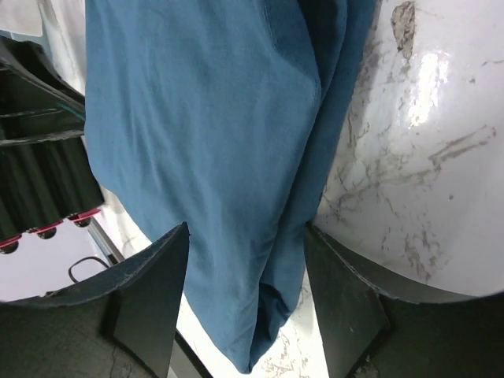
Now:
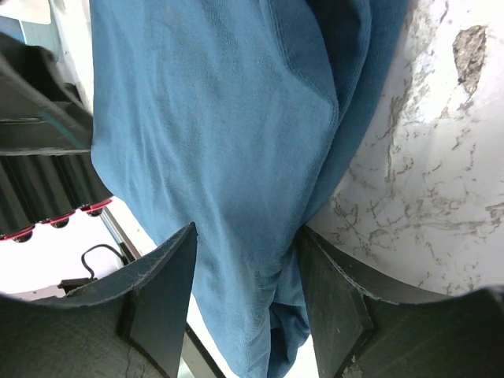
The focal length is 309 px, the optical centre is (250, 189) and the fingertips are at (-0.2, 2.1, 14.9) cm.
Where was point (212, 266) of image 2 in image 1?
[198, 246]
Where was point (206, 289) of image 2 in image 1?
[192, 269]
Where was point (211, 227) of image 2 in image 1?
[199, 209]
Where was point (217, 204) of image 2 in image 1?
[206, 186]
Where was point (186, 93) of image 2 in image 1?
[177, 79]
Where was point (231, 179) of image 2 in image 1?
[222, 159]
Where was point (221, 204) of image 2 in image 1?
[211, 185]
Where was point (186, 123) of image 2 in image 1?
[176, 107]
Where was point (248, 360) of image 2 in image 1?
[237, 329]
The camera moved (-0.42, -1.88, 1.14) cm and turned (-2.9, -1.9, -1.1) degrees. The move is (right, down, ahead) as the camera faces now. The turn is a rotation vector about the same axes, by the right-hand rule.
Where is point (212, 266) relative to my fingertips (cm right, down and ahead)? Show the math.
Same point in image 1: (198, 246)
Lens distortion: small
Without the rotation = (198, 246) rotated by (2.9, 1.9, 1.1) degrees = (208, 229)
Parallax in y = 229 − 266 = -37 px
Pixels from centre = 229 − 189 = 40 px
Depth = (focal length × move down − pixels from centre × move ahead) ÷ parallax = (309 × (-1.88) − 40 × 1.14) ÷ (-37) = (-580.92 − 45.6) ÷ (-37) = -626.52 ÷ (-37) = 16.9 cm
Right of the camera = (x − centre x) × depth ÷ focal length = (212 − 250) × 16.9 ÷ 309 = -2.1 cm
Down from the camera = (y − centre y) × depth ÷ focal length = (266 − 189) × 16.9 ÷ 309 = 4.2 cm
From the fingertips = (right, down, depth) − fingertips = (-2.1, 4.2, 16.9) − (-0.2, 2.1, 14.9) = (-1.9, 2.1, 2.0) cm
Would the fingertips close on that exact spot? no
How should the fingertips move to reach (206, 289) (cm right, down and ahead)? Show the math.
Same point in image 1: (192, 269)
Lens distortion: small
Without the rotation = (192, 269) rotated by (2.9, 1.9, 1.1) degrees = (202, 251)
Parallax in y = 251 − 289 = -38 px
Pixels from centre = 251 − 189 = 62 px
Depth = (focal length × move down − pixels from centre × move ahead) ÷ parallax = (309 × (-1.88) − 62 × 1.14) ÷ (-38) = (-580.92 − 70.68) ÷ (-38) = -651.6 ÷ (-38) = 17.1 cm
Right of the camera = (x − centre x) × depth ÷ focal length = (206 − 250) × 17.1 ÷ 309 = -2.4 cm
Down from the camera = (y − centre y) × depth ÷ focal length = (289 − 189) × 17.1 ÷ 309 = 5.5 cm
From the fingertips = (right, down, depth) − fingertips = (-2.4, 5.5, 17.1) − (-0.2, 2.1, 14.9) = (-2.2, 3.4, 2.2) cm
Would the fingertips close on that exact spot? no
